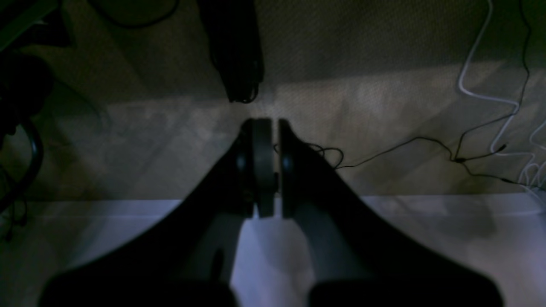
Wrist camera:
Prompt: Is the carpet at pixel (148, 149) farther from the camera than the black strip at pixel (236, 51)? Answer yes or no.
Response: yes

